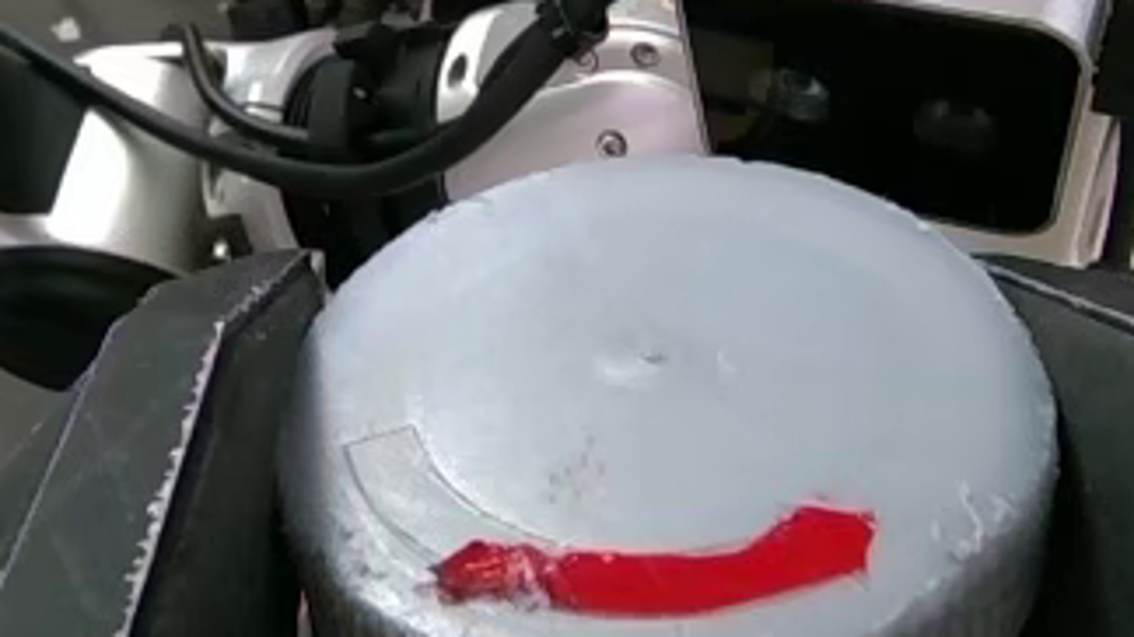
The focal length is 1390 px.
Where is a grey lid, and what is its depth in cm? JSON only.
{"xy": [631, 355], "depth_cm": 8.3}
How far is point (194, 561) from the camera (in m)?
0.07
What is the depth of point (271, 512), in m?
0.08
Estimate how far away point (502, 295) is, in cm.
8.8
